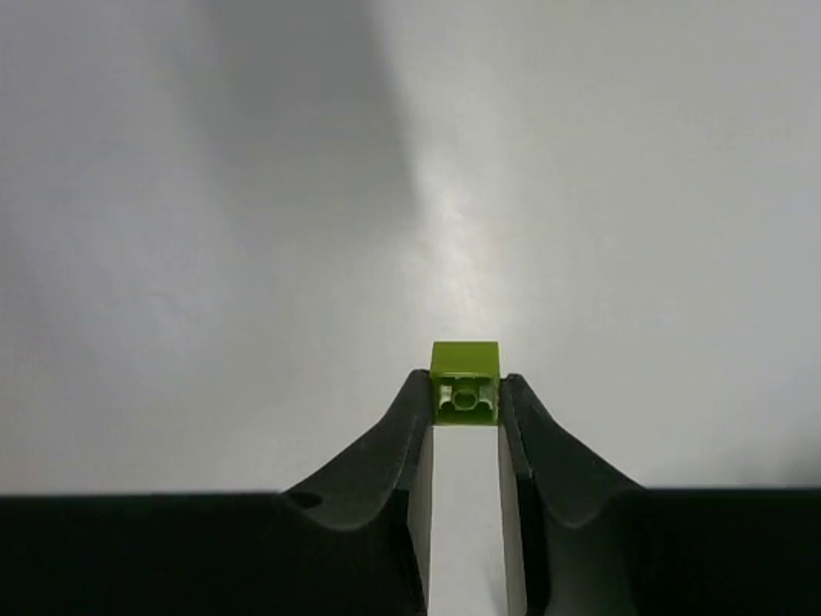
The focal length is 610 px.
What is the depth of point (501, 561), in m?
0.34
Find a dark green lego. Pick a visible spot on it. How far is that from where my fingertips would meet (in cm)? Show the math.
Where the fingertips would meet: at (467, 381), depth ≈ 14.9 cm
Dark green lego: at (464, 370), depth ≈ 13.5 cm
Forward = object depth − fingertip depth = 13.5 − 14.9 = -1.4 cm
Right of the fingertips ≈ 0.0 cm
Down from the fingertips ≈ -0.5 cm
Straight-line distance = √(forward² + right² + down²) = √((-1.4)² + 0.0² + (-0.5)²) = 1.5 cm
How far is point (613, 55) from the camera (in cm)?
25.4
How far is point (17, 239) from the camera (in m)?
0.24
